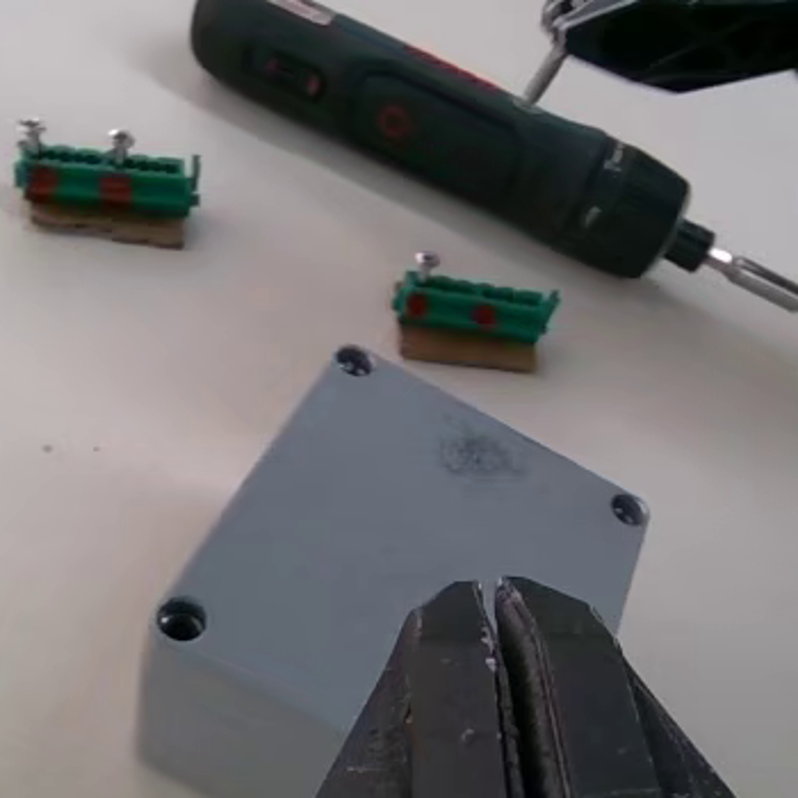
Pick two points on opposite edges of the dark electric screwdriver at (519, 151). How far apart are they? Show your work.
True span ≈ 3.3 cm
Opposite edges: (490, 211), (539, 111)
Span in pixels = sqrt((539 - 490)^2 + (211 - 111)^2) = 111 px
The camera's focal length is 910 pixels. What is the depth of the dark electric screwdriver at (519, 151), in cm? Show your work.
Distance = focal length * true span / span in pixels = 910 * 3.3 / 111 = 27.1 cm
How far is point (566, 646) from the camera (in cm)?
7.8
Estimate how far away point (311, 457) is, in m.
0.161
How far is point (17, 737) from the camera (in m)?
0.171
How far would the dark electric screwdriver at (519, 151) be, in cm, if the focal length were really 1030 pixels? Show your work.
Distance = focal length * true span / span in pixels = 1030 * 3.3 / 111 = 30.6 cm
